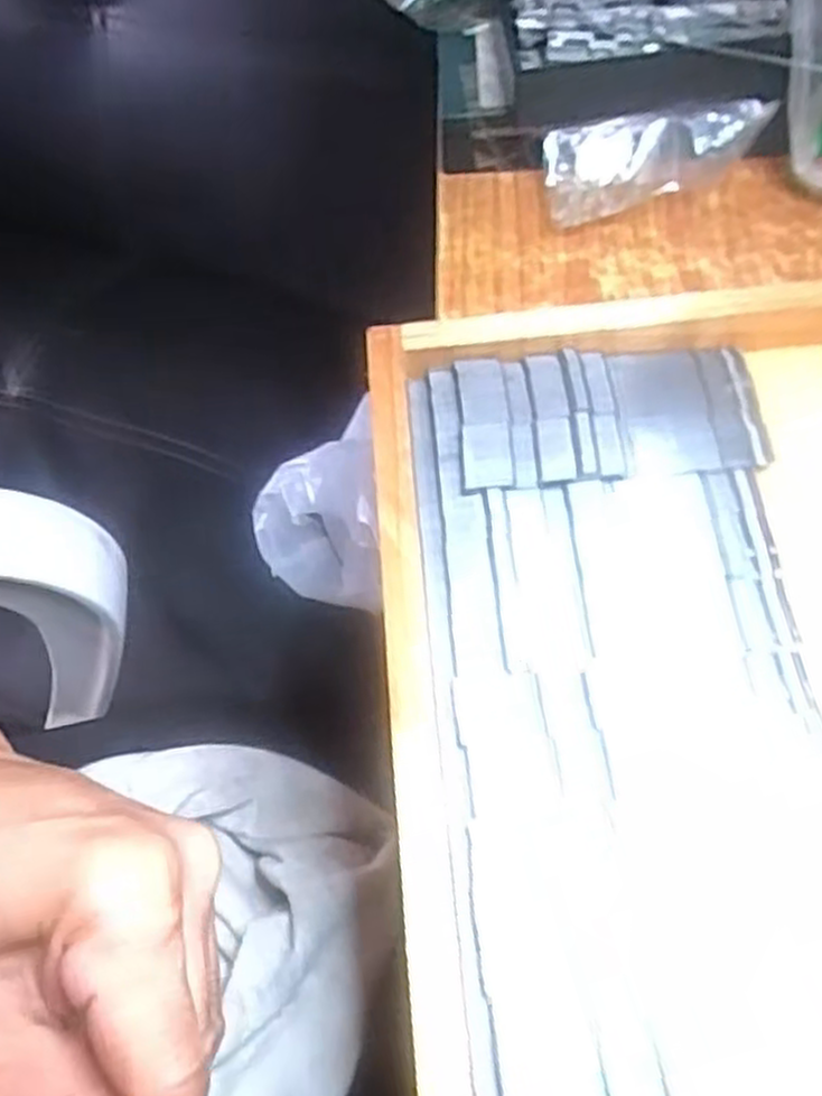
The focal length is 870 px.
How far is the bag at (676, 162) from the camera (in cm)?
34.7
